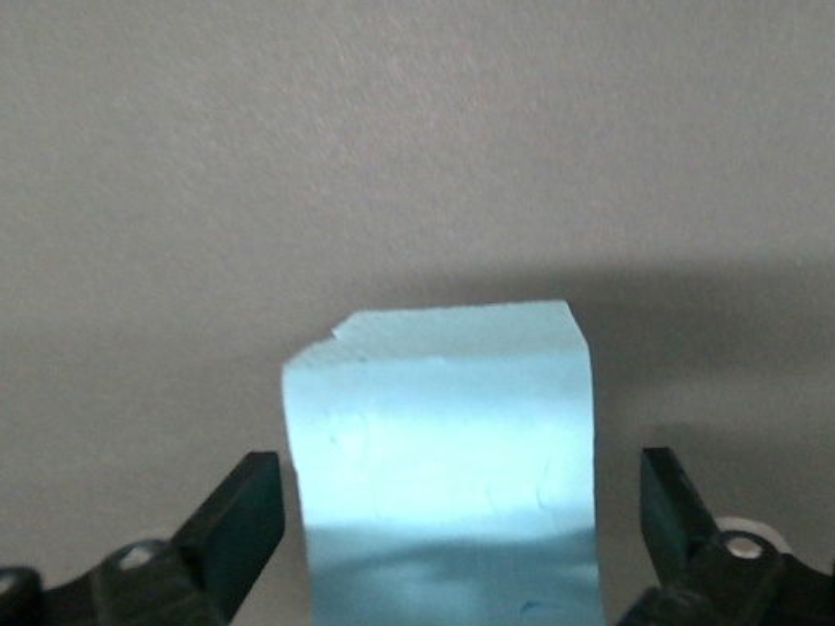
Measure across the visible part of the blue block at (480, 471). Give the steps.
True span ≈ 5.4 cm
Endpoints: (299, 481), (591, 466)
Span in the image = √((591 − 299)² + (481 − 466)²) = 292 px
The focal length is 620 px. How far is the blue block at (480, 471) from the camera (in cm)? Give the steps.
Distance from the camera = focal length × true span ÷ span in the image = 620 × 5.4 ÷ 292 = 11.5 cm
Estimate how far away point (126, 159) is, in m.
0.173
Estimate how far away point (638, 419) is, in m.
0.175
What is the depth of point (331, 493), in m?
0.116
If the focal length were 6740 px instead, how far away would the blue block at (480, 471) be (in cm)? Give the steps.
Distance from the camera = focal length × true span ÷ span in the image = 6740 × 5.4 ÷ 292 = 124.6 cm
